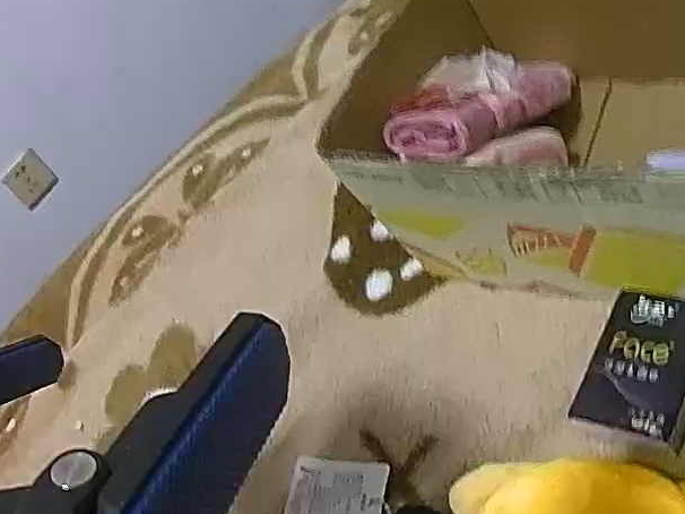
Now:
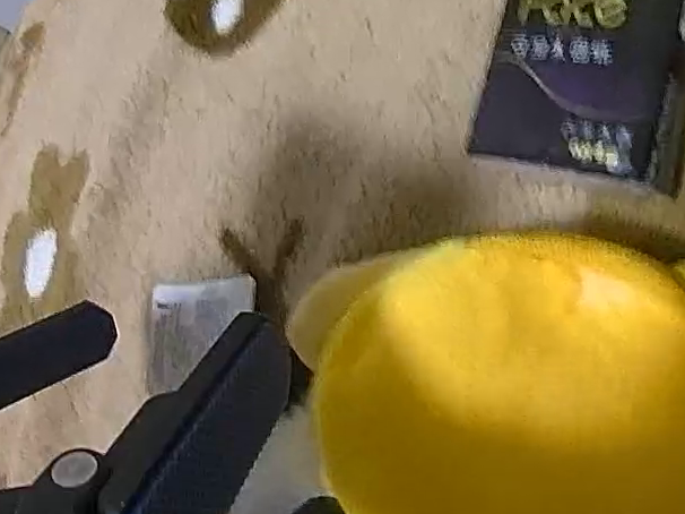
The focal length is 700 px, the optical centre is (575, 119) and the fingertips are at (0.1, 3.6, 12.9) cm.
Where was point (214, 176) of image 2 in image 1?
[360, 395]
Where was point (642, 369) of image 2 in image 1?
out of view
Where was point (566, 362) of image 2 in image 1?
out of view
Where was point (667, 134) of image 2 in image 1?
[681, 420]
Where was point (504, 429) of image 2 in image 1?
out of view
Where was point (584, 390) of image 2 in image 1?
out of view
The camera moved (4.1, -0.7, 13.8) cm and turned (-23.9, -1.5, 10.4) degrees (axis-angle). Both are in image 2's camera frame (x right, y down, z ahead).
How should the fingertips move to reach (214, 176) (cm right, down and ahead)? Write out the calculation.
In image 1: (360, 395)
Lens distortion: too large to triangulate
Depth ≈ 22.2 cm
Right of the camera ≈ -12.7 cm
Down from the camera ≈ 2.0 cm
Offset = (right, down, depth) - fingertips = (-12.7, 2.0, 22.2) - (0.1, 3.6, 12.9) = (-12.8, -1.6, 9.3) cm
Between the fingers? no
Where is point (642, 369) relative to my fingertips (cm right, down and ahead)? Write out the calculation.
In image 1: out of view, so can't triangulate
Depth ≈ 11.8 cm
Right of the camera ≈ 1.2 cm
Down from the camera ≈ 4.4 cm
Offset = (right, down, depth) - fingertips = (1.2, 4.4, 11.8) - (0.1, 3.6, 12.9) = (1.1, 0.8, -1.1) cm
Between the fingers? yes
